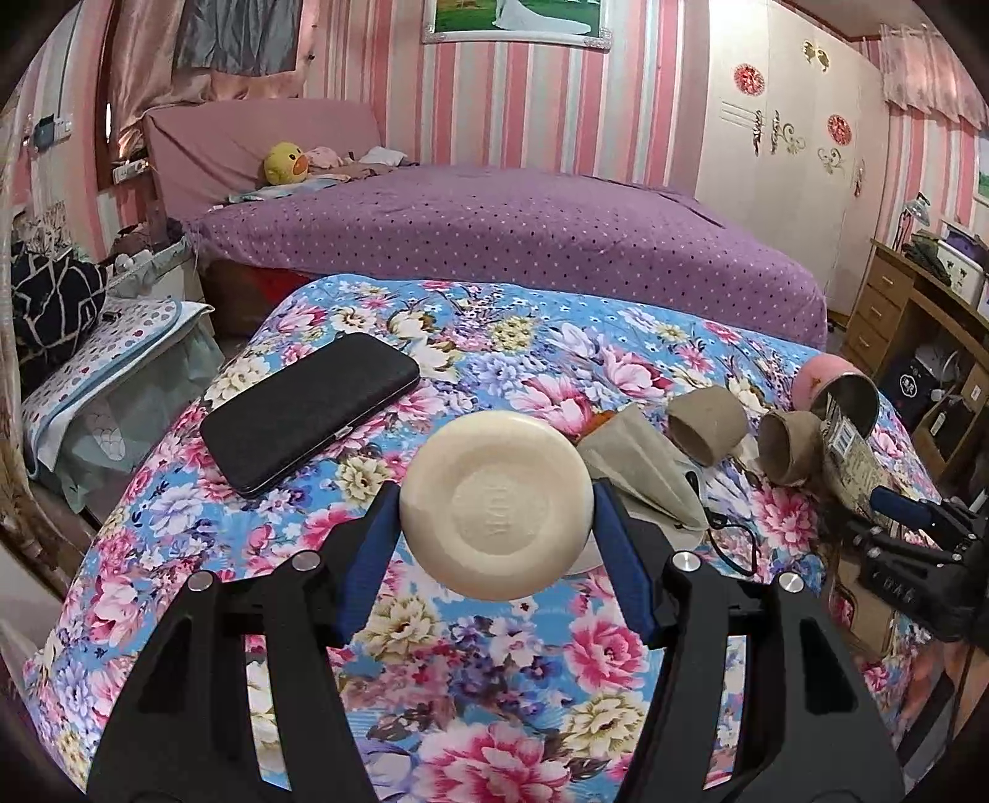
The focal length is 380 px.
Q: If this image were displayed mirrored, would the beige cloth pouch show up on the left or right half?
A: Left
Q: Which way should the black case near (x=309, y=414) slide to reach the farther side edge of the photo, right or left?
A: Right
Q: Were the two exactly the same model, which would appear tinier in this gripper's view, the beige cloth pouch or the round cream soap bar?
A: The beige cloth pouch
